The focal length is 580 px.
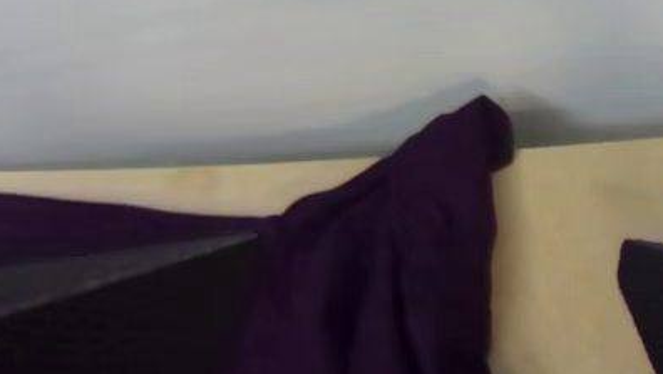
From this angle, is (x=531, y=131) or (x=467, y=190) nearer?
(x=467, y=190)

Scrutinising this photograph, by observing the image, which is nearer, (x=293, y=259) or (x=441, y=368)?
(x=441, y=368)

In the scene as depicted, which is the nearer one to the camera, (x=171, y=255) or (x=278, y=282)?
(x=171, y=255)

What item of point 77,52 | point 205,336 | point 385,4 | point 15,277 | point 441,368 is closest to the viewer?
point 15,277

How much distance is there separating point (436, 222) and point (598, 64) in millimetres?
174

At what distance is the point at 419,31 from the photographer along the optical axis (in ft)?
1.190

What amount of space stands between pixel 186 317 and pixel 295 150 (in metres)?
0.397

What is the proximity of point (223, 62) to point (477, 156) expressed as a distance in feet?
0.618

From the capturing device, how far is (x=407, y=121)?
44.3cm

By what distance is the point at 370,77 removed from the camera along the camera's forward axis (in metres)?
0.403

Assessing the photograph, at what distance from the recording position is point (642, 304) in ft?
0.302

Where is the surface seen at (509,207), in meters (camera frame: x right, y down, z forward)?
(0.116, 0.014, 0.365)

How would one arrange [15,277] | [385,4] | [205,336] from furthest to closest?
[385,4] → [205,336] → [15,277]

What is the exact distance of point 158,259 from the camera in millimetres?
83

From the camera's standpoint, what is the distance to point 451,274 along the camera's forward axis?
32.1 centimetres

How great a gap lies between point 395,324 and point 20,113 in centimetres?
37.3

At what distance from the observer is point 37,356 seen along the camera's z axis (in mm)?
59

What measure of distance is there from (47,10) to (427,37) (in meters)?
0.270

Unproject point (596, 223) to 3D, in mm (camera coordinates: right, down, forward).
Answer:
(168, 27, 342)

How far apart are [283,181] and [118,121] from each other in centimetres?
16.2

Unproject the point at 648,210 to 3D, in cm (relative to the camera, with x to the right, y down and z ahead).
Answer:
(20.5, 2.0, 33.6)

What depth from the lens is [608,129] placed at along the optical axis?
17.43 inches

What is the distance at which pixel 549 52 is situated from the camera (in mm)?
372
